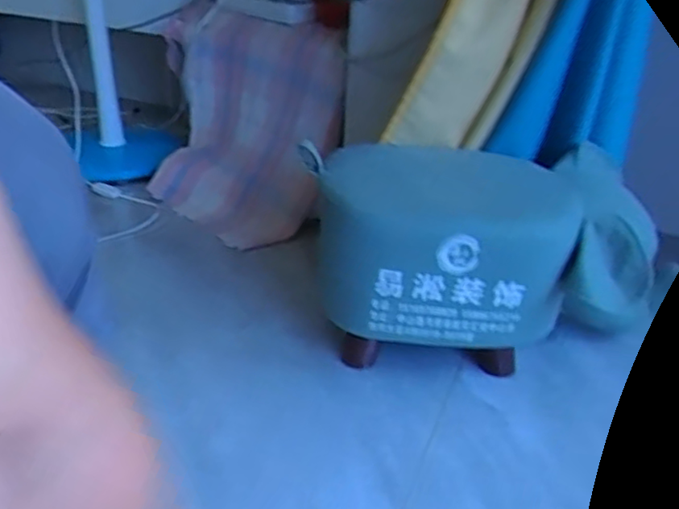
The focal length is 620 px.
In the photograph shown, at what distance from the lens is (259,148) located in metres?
1.132

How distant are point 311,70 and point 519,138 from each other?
0.394 metres

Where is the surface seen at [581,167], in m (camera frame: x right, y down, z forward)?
(0.312, -0.113, 0.798)

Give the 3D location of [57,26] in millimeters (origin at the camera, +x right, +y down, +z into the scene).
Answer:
(-576, -467, 1266)

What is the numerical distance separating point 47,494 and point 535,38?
736mm

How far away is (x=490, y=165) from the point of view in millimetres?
791

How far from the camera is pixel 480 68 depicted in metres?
0.771

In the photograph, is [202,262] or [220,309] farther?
[202,262]

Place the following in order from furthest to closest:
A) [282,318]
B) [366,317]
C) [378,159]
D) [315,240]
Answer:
[315,240], [282,318], [378,159], [366,317]

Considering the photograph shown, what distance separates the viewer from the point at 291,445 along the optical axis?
2.162 feet

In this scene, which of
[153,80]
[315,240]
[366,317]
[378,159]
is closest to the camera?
[366,317]

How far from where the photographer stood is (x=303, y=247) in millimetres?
985

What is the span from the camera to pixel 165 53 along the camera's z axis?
1220 millimetres

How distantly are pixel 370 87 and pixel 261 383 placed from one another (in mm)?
546

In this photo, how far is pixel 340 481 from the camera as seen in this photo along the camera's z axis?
621mm

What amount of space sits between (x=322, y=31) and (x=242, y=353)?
617 millimetres

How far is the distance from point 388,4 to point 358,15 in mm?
57

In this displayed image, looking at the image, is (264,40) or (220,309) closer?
(220,309)

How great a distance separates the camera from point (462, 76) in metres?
0.776

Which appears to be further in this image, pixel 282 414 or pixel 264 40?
pixel 264 40

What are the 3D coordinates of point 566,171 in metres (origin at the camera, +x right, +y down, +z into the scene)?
(0.292, -0.106, 0.796)

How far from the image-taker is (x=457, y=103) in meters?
0.797

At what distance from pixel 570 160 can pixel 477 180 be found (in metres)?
0.163
